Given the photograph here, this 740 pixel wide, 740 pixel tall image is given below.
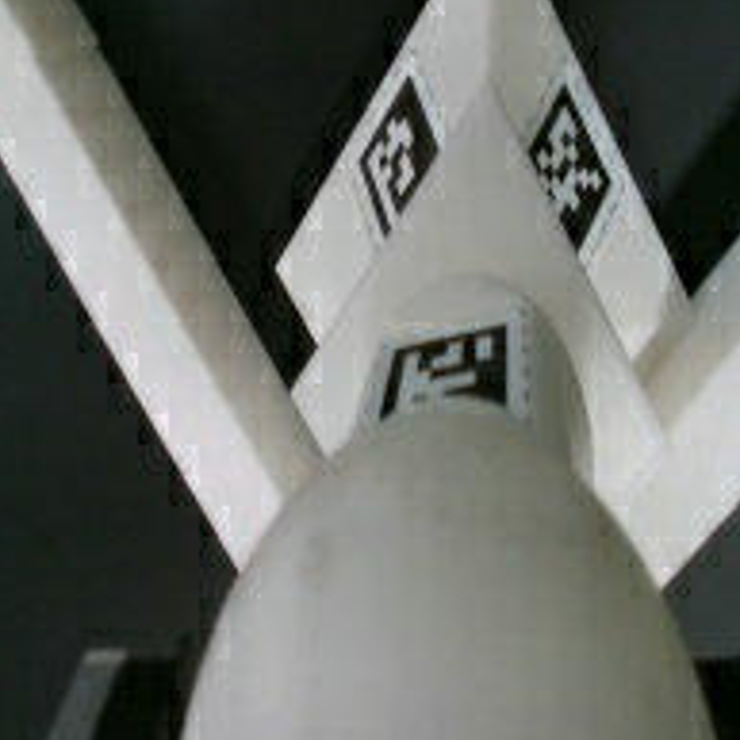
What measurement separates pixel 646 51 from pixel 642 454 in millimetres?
76

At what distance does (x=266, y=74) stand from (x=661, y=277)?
0.12 metres

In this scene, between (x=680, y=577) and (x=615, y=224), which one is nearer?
(x=615, y=224)

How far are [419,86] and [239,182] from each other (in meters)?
0.06

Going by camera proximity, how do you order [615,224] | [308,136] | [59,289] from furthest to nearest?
[59,289] → [308,136] → [615,224]

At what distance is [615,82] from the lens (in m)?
0.17

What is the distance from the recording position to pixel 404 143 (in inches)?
6.70

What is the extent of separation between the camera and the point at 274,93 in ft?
0.60

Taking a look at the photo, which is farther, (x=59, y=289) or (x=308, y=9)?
(x=59, y=289)

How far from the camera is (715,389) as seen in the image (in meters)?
0.15

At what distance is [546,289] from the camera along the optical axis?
0.391 ft

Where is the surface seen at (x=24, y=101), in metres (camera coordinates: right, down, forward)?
(-0.092, -0.040, 0.165)

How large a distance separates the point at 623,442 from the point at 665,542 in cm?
4.8

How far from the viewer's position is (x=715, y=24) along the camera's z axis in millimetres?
161

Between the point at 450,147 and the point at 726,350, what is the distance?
3.26 inches

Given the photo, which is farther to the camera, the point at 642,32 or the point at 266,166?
the point at 266,166

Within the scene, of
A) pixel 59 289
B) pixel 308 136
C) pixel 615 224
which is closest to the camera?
pixel 615 224

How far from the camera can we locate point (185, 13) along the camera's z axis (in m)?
0.18

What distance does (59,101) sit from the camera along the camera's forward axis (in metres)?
0.17

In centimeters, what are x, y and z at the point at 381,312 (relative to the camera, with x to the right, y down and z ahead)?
(0.2, -0.7, 12.9)

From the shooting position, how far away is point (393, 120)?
0.17 meters

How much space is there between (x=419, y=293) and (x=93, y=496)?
0.15 metres

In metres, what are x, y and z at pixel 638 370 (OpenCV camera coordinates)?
(0.076, 0.000, 0.169)
